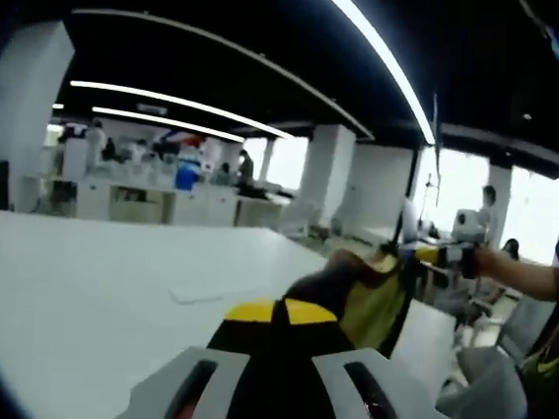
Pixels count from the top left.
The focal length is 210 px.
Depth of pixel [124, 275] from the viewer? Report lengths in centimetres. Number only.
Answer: 44.1
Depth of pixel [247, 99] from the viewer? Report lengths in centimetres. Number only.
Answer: 412.8
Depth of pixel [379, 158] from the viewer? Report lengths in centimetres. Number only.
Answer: 457.2
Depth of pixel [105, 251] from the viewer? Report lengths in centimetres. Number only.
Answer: 50.6
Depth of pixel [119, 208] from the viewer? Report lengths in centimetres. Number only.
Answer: 321.2
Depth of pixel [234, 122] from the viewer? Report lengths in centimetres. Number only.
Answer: 554.2
